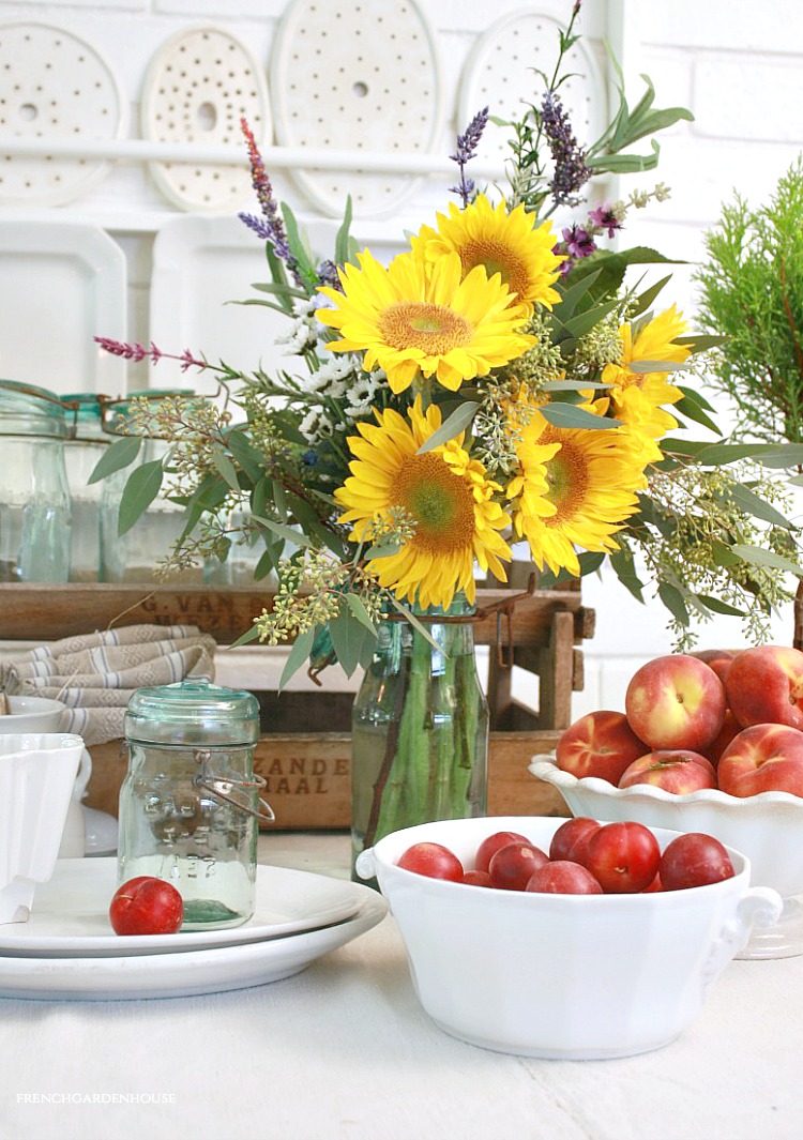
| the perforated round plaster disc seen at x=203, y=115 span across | 15 centimeters |
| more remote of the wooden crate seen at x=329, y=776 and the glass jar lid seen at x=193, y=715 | The wooden crate |
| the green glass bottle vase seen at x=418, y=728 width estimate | 10 centimeters |
